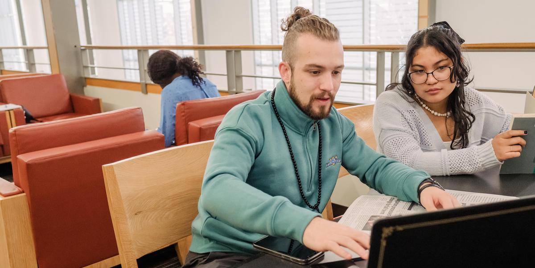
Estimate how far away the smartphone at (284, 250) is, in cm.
81.7
